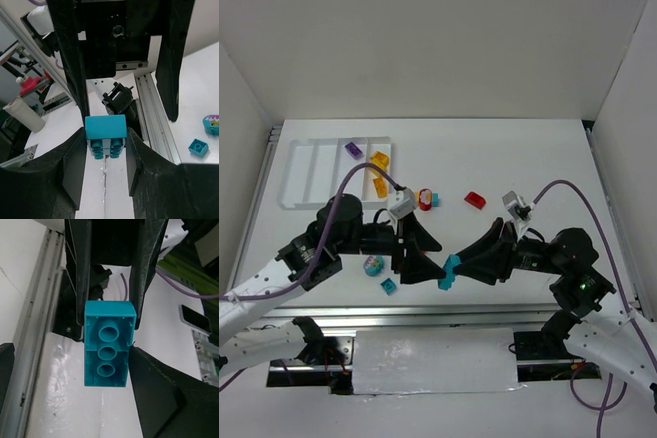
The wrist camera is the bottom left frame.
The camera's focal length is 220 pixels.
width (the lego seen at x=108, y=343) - 3.1 cm
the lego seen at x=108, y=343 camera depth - 14.7 cm
